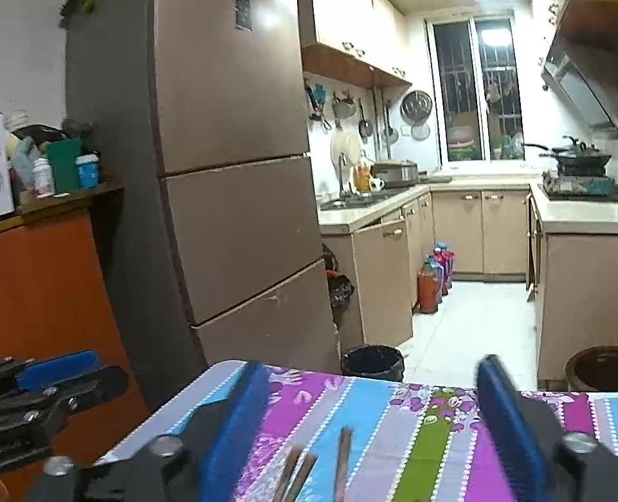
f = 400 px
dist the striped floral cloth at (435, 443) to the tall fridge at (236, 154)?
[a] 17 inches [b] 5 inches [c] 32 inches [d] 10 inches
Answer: c
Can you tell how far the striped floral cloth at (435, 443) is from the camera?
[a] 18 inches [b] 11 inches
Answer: a
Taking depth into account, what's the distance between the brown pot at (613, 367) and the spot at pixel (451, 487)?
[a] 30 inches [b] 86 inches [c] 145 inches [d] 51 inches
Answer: d
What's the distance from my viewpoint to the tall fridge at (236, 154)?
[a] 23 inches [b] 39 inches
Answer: b
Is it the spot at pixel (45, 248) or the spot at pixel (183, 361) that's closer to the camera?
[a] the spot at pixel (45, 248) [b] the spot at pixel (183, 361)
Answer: a
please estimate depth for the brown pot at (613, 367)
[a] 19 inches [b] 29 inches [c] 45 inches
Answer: c
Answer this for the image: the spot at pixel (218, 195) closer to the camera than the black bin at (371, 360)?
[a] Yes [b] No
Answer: a
